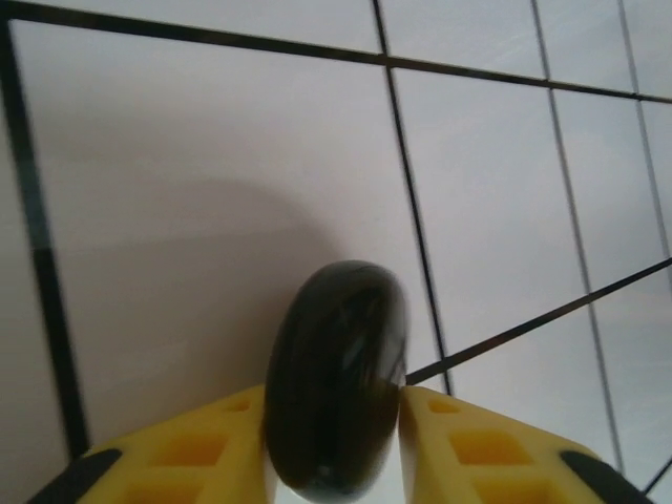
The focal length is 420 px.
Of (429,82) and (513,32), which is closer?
(429,82)

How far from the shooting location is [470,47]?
16.0cm

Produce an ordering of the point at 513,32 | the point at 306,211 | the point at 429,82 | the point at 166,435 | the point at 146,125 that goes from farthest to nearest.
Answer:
the point at 513,32, the point at 429,82, the point at 306,211, the point at 146,125, the point at 166,435

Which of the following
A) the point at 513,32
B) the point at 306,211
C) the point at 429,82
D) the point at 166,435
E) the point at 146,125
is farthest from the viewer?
the point at 513,32

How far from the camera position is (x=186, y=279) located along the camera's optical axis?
3.66 inches

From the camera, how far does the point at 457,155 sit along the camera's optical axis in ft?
0.487

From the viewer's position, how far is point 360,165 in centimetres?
12.4

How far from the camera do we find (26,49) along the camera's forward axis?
0.265ft

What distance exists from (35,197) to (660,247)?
0.297 m

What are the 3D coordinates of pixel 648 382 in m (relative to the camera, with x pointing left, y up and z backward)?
(-0.163, -0.067, -0.214)

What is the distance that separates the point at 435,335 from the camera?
5.26 inches

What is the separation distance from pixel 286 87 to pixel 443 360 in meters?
0.096

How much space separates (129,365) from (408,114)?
109mm

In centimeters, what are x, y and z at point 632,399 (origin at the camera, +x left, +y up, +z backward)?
(-14.7, -7.1, -20.2)

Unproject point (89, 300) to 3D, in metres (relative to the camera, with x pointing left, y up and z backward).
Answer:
(0.049, -0.009, -0.082)

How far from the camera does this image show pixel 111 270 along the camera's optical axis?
85mm

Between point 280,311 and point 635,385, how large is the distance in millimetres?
200

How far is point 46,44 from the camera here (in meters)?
0.083

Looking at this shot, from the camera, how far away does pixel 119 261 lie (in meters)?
0.086

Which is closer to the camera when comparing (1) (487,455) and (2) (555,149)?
(1) (487,455)

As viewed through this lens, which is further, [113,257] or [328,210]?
[328,210]

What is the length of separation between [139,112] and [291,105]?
0.129 feet

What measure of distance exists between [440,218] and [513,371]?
0.213ft
